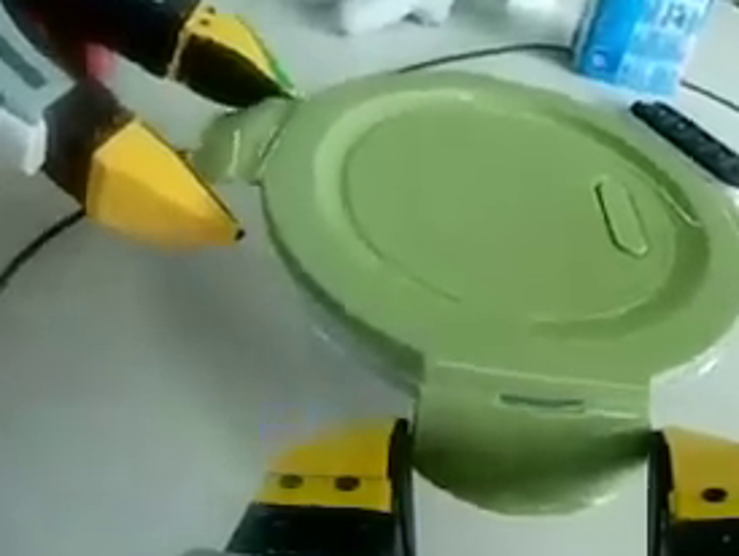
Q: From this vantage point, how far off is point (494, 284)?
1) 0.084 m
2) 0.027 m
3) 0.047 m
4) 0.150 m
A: 4) 0.150 m
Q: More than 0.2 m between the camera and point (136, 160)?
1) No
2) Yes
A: 1) No
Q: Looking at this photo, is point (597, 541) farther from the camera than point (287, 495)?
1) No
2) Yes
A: 2) Yes
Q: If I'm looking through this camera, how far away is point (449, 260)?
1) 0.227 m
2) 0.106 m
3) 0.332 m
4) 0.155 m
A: 4) 0.155 m
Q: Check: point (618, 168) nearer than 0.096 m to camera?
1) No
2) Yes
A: 1) No
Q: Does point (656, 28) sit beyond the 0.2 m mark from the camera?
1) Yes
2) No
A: 1) Yes
